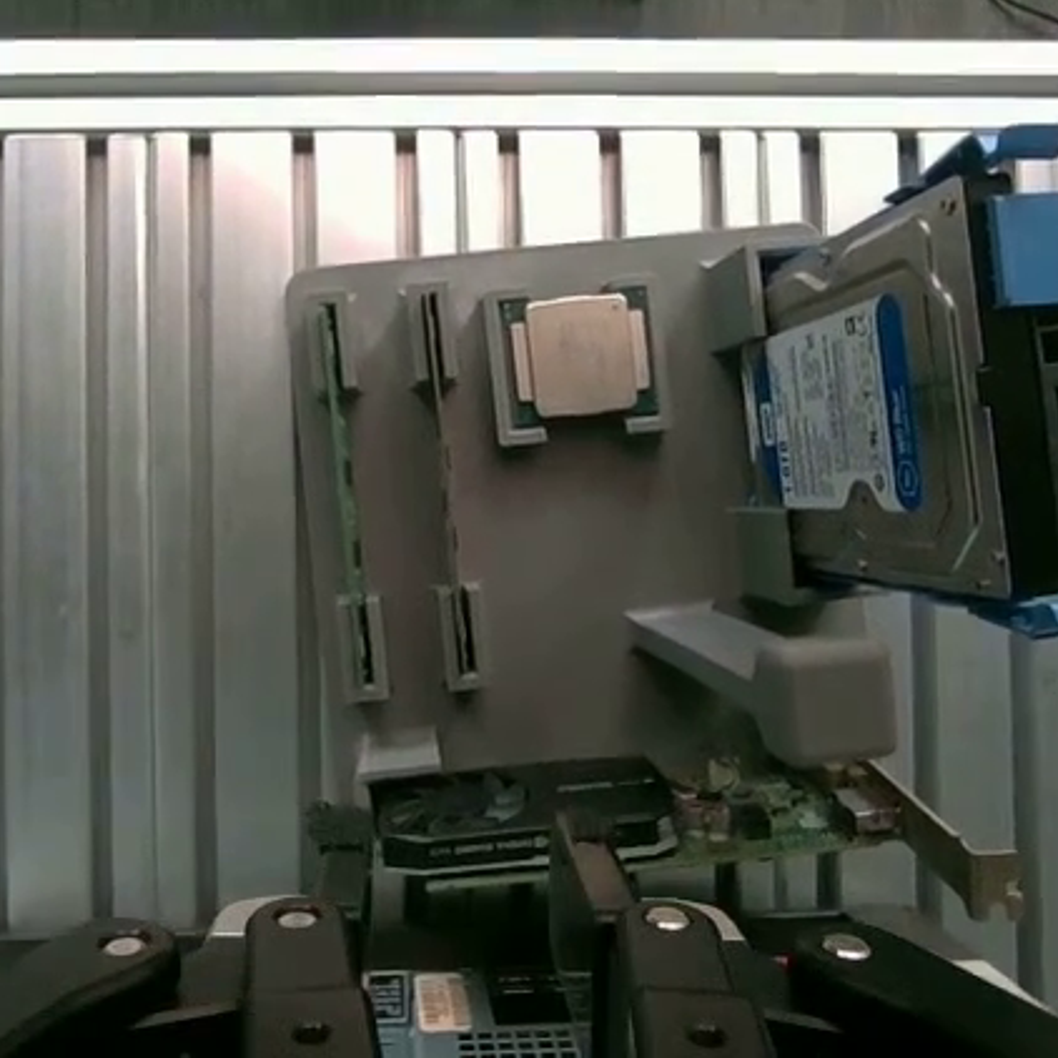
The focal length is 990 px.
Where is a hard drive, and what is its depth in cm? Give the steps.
Location: (908, 374)
Endpoints: (902, 205), (927, 590)
Span in pixels = sqrt((927 - 902)^2 + (590 - 205)^2) = 386 px
Actual span ≈ 10.2 cm
Depth = focal length * actual span / span in pixels = 990 * 10.2 / 386 = 26.2 cm
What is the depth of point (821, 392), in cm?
30.8
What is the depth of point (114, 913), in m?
0.368
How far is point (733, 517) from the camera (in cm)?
37.4
